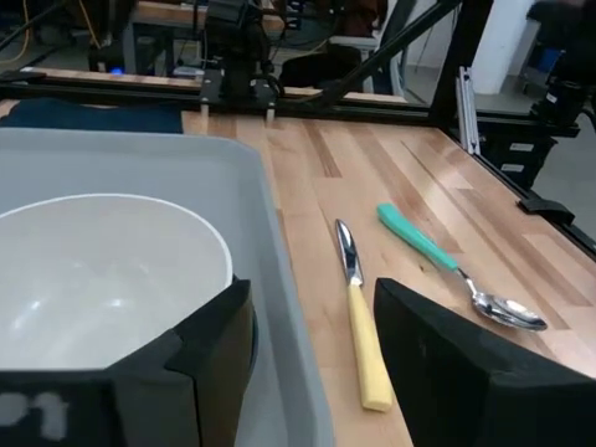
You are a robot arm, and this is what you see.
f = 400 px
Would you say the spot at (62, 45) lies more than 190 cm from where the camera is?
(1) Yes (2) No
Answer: 1
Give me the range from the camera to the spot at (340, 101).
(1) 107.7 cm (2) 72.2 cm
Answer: 2
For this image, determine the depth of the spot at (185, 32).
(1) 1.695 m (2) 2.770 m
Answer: 1
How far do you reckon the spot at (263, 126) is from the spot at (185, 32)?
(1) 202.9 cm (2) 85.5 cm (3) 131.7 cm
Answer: 3
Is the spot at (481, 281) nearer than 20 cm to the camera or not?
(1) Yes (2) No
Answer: 2
